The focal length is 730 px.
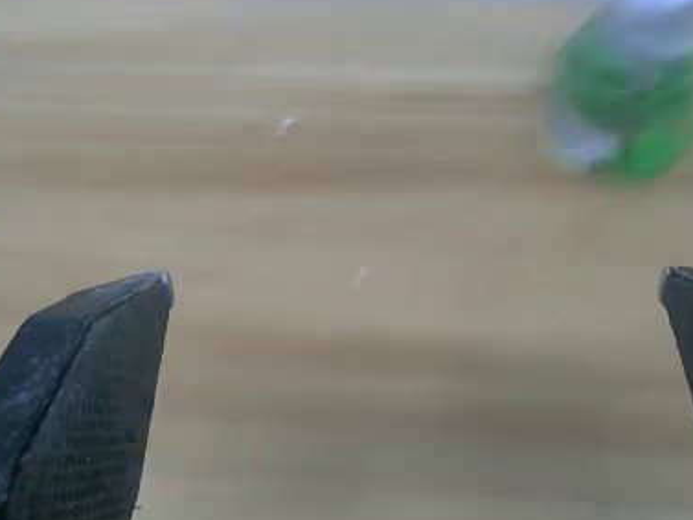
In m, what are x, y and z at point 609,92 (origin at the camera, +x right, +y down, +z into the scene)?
(0.073, -0.047, 0.198)

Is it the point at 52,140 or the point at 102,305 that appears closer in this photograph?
the point at 102,305

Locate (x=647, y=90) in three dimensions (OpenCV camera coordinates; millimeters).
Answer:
(82, -46, 193)

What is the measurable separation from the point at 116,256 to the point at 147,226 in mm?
14

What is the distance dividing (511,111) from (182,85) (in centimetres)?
12.1

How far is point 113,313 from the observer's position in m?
0.082

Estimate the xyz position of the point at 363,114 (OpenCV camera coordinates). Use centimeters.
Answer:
(0.6, -5.0, 24.8)

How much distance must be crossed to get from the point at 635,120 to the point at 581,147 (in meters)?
0.018

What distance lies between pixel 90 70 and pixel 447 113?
0.139m

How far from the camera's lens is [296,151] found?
0.240 metres

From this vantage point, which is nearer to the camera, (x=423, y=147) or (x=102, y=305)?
(x=102, y=305)

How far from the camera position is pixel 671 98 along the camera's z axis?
0.625 ft

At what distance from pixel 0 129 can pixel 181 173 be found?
77 millimetres

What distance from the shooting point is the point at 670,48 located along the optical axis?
18.4 centimetres

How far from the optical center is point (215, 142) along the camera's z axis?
0.247 m

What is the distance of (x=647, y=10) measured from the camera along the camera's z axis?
0.179 m

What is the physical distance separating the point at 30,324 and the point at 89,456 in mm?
15

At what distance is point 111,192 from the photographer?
237 millimetres

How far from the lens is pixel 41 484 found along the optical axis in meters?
0.063

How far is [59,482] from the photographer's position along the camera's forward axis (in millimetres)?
66
